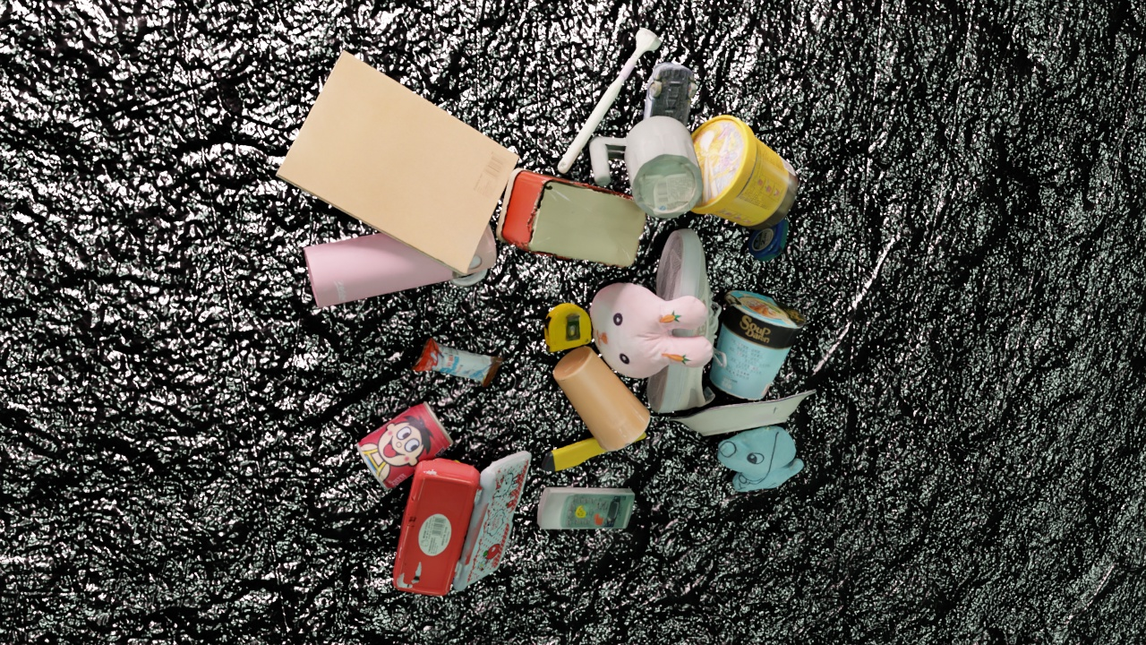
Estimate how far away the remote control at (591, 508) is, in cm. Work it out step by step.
Edge pixels: (538, 508), (632, 508)
True size across the view ≈ 12.7 cm
Size in the image = 632 − 538 = 94 px
Focal length ≈ 820 px
Distance from the camera = focal length × true size / size in the image = 820 × 12.7 / 94 = 110.8 cm
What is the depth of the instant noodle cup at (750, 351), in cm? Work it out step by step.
Edge pixels: (772, 298), (724, 393)
True size across the view ≈ 14.1 cm
Size in the image = √((772 − 724)² + (393 − 298)²) = 106 px
Distance from the camera = focal length × true size / size in the image = 820 × 14.1 / 106 = 109.1 cm
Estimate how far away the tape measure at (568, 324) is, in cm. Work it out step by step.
Edge pixels: (567, 303), (567, 349)
True size across the view ≈ 5.7 cm
Size in the image = 349 − 303 = 46 px
Distance from the camera = focal length × true size / size in the image = 820 × 5.7 / 46 = 101.6 cm
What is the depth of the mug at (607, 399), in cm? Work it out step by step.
Edge pixels: (563, 356), (638, 440)
True size across the view ≈ 14.2 cm
Size in the image = √((638 − 563)² + (440 − 356)²) = 113 px
Distance from the camera = focal length × true size / size in the image = 820 × 14.2 / 113 = 103.0 cm
